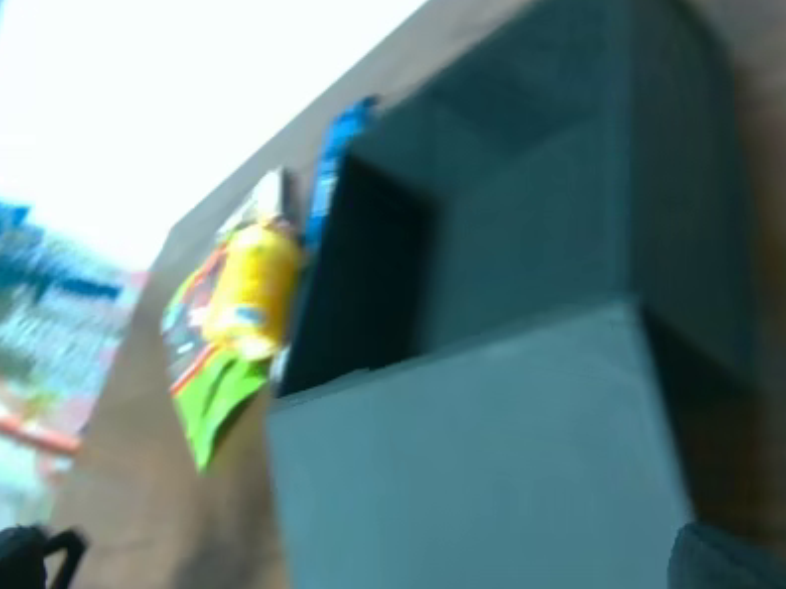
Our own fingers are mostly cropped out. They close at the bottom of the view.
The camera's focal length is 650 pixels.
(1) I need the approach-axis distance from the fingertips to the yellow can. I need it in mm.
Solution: 371 millimeters
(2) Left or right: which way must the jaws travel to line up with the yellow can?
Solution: left
